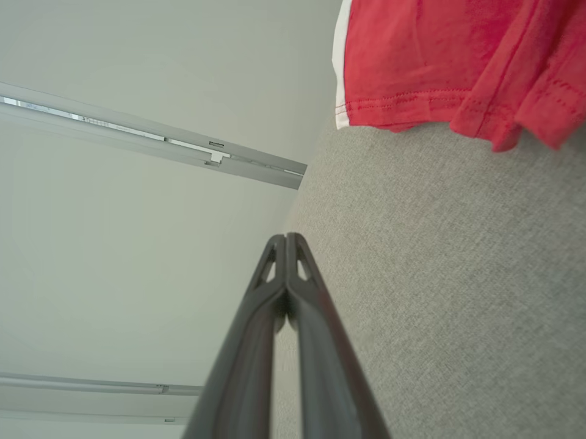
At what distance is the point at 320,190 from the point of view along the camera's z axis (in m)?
0.34

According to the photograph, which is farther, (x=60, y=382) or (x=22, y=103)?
(x=60, y=382)

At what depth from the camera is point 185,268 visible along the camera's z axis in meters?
0.82

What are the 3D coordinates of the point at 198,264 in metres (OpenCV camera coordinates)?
(-0.265, 0.126, 0.817)

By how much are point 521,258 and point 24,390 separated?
1501 millimetres

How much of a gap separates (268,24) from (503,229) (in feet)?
1.93

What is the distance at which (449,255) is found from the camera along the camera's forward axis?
6.63 inches

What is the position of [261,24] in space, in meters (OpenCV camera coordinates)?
(-0.061, -0.377, 0.566)

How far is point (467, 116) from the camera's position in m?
0.13

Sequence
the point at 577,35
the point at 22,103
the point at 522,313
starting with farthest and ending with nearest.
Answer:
the point at 22,103 > the point at 522,313 > the point at 577,35

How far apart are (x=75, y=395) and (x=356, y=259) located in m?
1.32

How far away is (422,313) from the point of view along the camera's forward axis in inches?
6.97

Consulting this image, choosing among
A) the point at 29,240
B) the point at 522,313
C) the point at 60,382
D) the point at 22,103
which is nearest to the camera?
the point at 522,313

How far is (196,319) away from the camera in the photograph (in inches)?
36.26

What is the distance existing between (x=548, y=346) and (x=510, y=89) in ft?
0.34

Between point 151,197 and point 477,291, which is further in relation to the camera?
point 151,197

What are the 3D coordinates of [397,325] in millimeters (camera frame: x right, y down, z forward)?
(65, 67, 192)

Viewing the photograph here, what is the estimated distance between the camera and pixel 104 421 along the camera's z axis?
3.440 feet

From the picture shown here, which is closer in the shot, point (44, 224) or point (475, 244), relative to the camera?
point (475, 244)

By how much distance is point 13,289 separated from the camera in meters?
0.77

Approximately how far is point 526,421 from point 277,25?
2.146ft

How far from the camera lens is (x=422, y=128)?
0.21 meters

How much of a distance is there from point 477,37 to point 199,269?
31.75 inches
